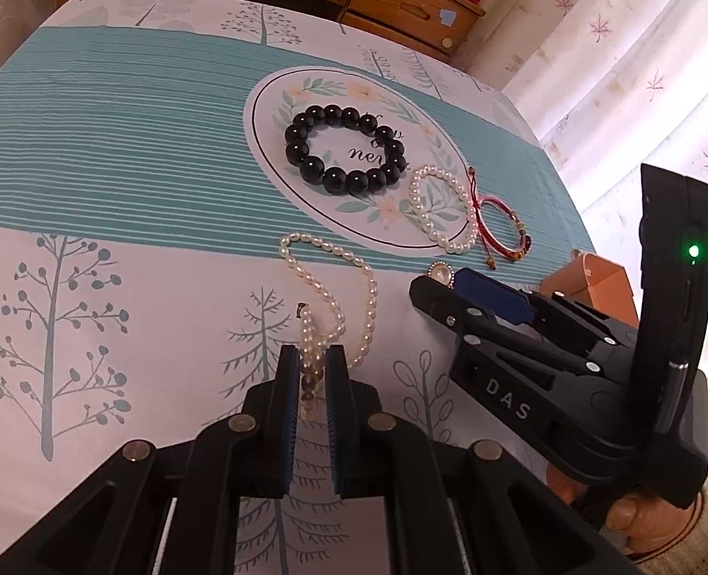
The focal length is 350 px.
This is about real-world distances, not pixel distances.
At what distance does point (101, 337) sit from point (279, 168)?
14.2 cm

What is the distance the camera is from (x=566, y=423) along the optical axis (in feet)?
0.301

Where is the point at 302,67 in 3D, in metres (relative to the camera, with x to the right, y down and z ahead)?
(-0.042, -0.197, 0.263)

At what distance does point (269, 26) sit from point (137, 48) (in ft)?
0.488

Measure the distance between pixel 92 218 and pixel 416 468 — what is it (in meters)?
0.176

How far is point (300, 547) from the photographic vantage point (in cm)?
12.0

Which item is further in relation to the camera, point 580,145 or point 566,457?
point 580,145

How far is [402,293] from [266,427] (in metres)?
0.135

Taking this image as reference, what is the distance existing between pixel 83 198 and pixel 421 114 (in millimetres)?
304

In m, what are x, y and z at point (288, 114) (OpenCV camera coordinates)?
(-0.046, -0.127, 0.227)

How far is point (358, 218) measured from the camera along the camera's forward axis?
0.693 feet

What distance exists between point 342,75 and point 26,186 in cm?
27.9

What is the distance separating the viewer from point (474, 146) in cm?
33.0

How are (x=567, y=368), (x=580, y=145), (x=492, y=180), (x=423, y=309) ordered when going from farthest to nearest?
(x=580, y=145)
(x=492, y=180)
(x=423, y=309)
(x=567, y=368)

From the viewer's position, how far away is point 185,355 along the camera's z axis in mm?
135

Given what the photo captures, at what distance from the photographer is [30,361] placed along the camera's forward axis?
9.7 cm

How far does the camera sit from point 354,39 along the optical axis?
338 millimetres

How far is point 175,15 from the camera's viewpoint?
231mm

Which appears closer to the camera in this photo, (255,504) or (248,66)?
(255,504)

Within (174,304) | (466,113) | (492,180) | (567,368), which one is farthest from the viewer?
(466,113)

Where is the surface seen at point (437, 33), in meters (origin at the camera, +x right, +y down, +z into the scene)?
(0.254, -0.687, 0.746)

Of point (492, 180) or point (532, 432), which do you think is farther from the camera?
point (492, 180)

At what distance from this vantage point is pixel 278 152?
0.206 meters
